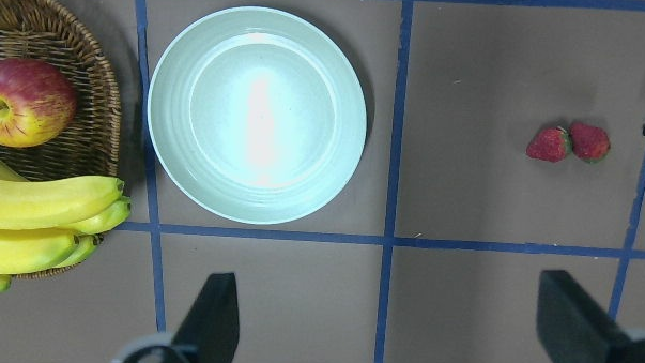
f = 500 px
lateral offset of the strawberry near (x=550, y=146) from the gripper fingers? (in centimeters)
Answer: right by 16 centimeters
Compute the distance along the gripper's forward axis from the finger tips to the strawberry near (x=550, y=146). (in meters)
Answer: about 0.30 meters
